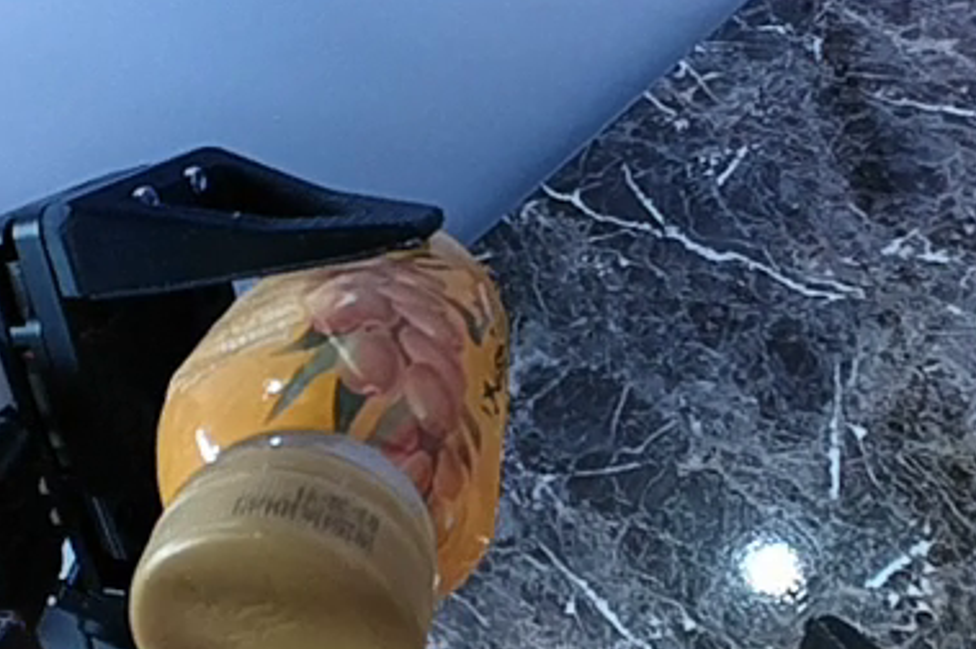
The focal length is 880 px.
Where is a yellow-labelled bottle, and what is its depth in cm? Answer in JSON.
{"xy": [330, 423], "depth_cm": 12.8}
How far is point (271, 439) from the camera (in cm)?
12.3
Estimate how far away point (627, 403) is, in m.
0.535
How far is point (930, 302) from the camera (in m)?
0.455
